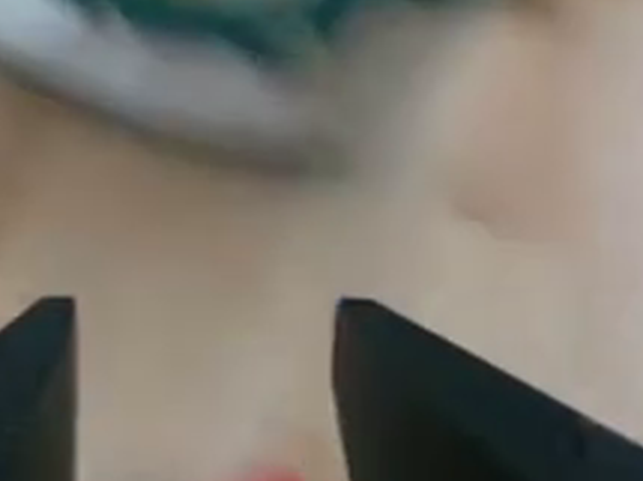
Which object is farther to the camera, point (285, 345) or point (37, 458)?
point (285, 345)

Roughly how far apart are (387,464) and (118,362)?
193mm

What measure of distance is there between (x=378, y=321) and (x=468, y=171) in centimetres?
26.9

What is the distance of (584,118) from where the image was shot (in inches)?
15.93

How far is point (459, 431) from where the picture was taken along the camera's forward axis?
3.14 inches

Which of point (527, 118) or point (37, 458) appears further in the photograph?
point (527, 118)

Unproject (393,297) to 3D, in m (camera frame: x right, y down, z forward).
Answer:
(0.021, 0.018, 0.325)

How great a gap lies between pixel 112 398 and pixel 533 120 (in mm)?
206

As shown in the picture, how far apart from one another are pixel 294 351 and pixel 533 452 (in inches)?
8.93

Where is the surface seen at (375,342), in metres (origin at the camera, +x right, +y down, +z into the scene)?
(0.005, 0.010, 0.097)

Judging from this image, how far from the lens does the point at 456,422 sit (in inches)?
3.17

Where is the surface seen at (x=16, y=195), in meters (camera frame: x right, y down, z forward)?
(-0.095, -0.014, 0.291)

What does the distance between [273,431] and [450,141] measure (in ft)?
0.458

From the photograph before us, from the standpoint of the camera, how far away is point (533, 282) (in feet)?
1.147

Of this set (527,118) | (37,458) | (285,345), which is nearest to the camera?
(37,458)

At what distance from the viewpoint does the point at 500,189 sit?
368mm

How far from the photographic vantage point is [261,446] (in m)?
0.281

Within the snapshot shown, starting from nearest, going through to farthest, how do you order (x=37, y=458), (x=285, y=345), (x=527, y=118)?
(x=37, y=458)
(x=285, y=345)
(x=527, y=118)

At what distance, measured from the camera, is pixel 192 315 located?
0.964 feet

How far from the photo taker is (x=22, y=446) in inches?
2.81

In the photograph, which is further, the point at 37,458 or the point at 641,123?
the point at 641,123

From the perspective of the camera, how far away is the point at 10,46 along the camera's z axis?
30.5cm

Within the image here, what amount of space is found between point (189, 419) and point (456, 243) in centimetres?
11.8
